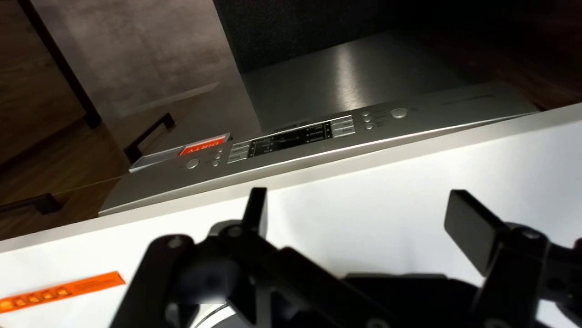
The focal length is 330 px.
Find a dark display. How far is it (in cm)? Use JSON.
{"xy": [314, 133], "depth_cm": 45.5}
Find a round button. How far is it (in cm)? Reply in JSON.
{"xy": [398, 113], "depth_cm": 43.2}
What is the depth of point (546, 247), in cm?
10.9
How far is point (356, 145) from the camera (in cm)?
40.5
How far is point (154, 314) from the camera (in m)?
0.079
